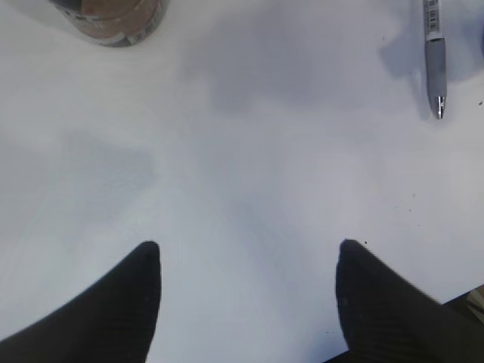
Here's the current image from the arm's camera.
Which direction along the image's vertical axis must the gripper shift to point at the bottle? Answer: Up
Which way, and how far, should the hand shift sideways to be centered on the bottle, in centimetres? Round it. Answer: 7 cm to the left
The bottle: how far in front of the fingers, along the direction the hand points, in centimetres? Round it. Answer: 11 cm
